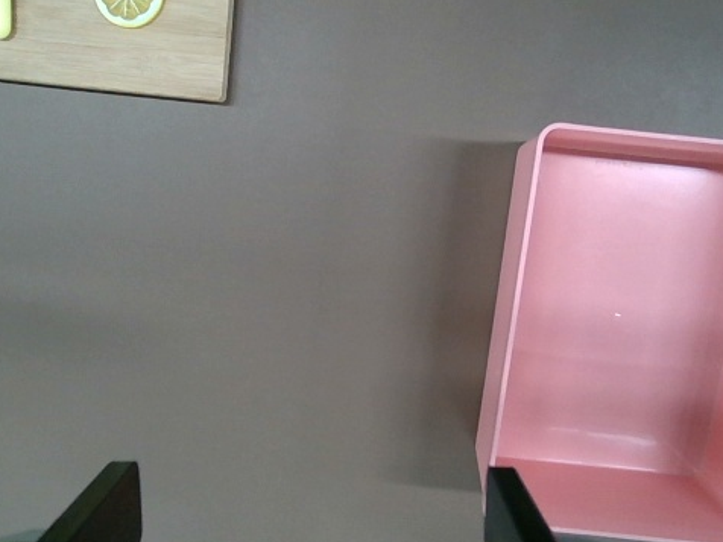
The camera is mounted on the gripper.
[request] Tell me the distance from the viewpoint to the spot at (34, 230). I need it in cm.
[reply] 54.4 centimeters.
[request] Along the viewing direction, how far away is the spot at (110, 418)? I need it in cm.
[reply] 57.7 centimeters.
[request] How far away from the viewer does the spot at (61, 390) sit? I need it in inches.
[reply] 22.6 inches.
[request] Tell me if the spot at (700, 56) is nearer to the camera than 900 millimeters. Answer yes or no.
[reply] Yes.
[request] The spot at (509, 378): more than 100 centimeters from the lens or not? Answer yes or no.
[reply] No.
